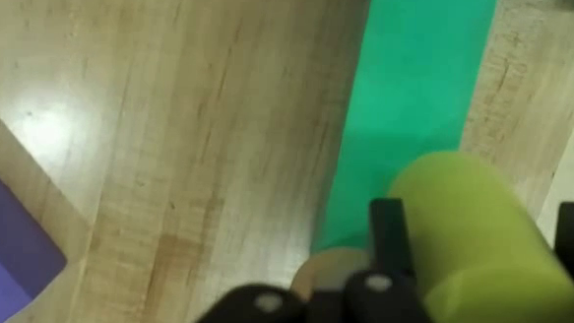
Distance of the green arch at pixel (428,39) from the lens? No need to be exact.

8 inches.

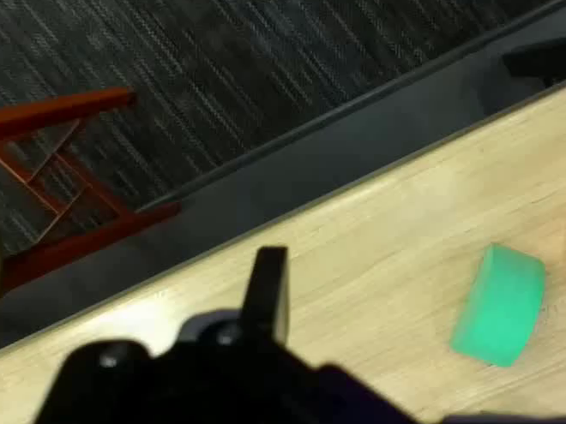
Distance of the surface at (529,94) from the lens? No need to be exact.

51 inches.

